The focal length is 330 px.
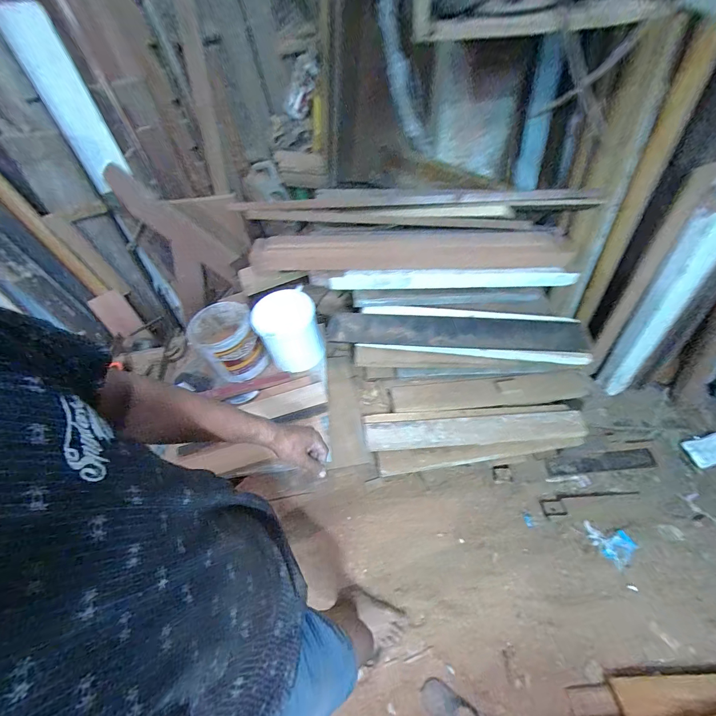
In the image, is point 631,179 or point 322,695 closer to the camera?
point 322,695

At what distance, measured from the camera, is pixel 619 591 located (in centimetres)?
112.7

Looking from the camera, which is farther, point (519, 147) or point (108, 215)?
point (108, 215)

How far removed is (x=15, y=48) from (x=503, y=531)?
2.260 m

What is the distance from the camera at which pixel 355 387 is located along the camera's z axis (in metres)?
1.104

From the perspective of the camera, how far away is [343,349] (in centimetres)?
121.6

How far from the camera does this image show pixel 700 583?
1.133 meters

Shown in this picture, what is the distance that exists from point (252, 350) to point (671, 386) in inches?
70.68

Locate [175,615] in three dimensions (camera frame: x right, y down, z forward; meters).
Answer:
(-0.139, 0.197, 0.249)

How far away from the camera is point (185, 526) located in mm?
287

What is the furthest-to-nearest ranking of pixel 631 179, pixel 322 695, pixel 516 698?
pixel 516 698, pixel 631 179, pixel 322 695

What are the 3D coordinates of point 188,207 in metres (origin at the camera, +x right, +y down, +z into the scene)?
(-0.689, -0.612, 1.328)

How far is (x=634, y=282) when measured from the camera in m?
1.067

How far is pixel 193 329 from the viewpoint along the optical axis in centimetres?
104.6

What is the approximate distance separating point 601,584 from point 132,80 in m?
2.593

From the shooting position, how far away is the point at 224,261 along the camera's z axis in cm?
144.1

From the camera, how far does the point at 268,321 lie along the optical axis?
1.065 meters

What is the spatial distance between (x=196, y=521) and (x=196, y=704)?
0.453 feet

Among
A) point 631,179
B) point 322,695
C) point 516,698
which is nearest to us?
point 322,695

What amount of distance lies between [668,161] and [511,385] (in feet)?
2.320

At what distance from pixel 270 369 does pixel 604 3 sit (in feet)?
3.601

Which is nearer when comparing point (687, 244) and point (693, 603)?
point (687, 244)

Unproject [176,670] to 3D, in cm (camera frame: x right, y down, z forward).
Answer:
(-13.0, 22.4, 23.3)
